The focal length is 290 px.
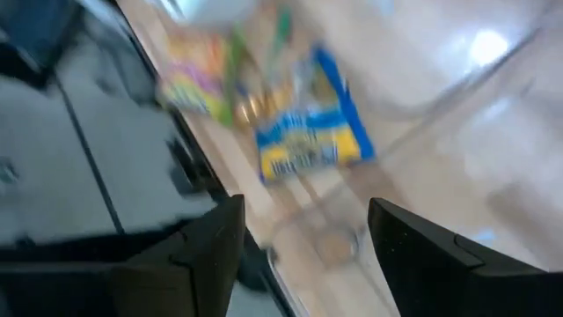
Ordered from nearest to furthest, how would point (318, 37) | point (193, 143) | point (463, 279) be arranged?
1. point (463, 279)
2. point (318, 37)
3. point (193, 143)

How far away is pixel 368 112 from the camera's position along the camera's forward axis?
300 millimetres

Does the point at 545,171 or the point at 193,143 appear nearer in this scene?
the point at 545,171

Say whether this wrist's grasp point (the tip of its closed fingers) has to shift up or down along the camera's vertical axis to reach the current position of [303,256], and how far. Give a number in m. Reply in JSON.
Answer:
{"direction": "down", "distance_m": 0.095}

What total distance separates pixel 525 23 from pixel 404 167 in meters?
0.155

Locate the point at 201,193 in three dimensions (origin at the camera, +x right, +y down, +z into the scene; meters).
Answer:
(-0.102, 0.043, 0.366)

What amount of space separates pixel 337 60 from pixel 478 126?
0.153 meters

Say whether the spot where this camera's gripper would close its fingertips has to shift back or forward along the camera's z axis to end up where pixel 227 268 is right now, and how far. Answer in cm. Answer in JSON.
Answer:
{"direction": "back", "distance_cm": 2.6}

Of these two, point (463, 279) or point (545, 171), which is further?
point (545, 171)

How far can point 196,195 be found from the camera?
14.18 inches

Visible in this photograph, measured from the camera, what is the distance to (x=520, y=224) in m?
0.239

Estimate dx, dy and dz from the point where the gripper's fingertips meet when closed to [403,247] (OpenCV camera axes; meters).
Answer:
(0.024, 0.007, -0.028)

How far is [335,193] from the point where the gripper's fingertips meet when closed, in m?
0.214

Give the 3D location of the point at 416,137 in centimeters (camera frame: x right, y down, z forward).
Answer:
(13.2, -2.1, 27.7)

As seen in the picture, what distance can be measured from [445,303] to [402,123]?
9.63 inches

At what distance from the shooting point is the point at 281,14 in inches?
13.80

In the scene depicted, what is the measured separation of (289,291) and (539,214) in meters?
0.257

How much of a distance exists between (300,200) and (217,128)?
156 millimetres

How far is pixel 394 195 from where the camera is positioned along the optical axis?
28.7 centimetres

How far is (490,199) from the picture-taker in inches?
9.79

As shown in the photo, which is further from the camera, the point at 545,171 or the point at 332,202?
the point at 332,202

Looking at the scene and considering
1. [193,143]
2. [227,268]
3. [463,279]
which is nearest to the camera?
[463,279]

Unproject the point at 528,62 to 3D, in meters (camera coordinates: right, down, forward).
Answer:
(0.207, -0.082, 0.237)

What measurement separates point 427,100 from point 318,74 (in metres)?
0.109

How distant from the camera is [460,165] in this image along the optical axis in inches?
10.22

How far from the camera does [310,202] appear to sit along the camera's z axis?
1.084 ft

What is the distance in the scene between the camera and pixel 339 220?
314 millimetres
